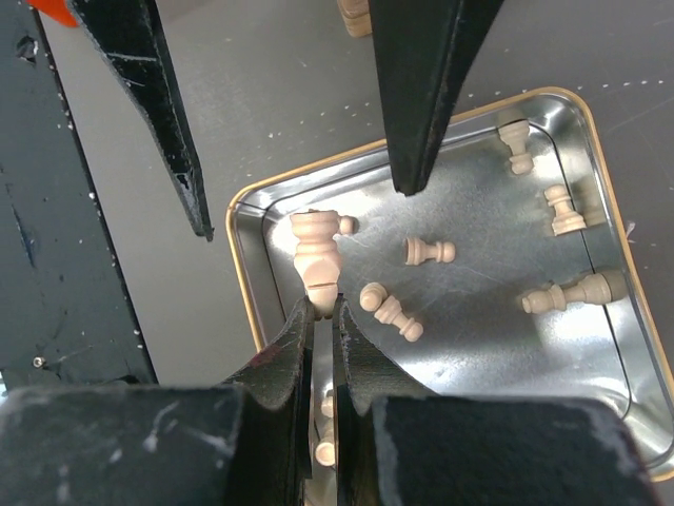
From the surface at x=356, y=69 to the surface at x=151, y=351 it is 23.3 cm.
Of the two, the surface at x=179, y=130 and the surface at x=356, y=69, the farther is the surface at x=356, y=69.
For the surface at x=214, y=369 versus the surface at x=643, y=157, the deeper object is the surface at x=214, y=369.
The estimated depth of the surface at x=474, y=295 from the camera is 24.3 cm.
Relative to the camera, the surface at x=399, y=333 sits at a depth of 25.1 cm.
The distance between the lens and the surface at x=151, y=351 is 28.4 cm.
